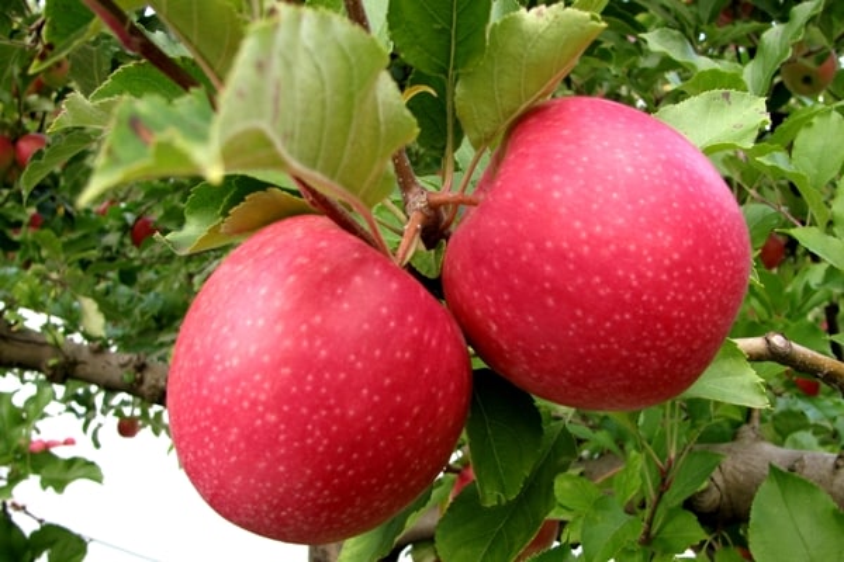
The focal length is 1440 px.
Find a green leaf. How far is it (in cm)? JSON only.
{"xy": [229, 212], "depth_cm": 36.7}
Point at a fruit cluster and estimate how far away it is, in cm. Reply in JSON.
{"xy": [395, 363], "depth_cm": 33.5}
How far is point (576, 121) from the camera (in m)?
0.354
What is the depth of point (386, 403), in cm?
33.3
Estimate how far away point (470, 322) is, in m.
0.359
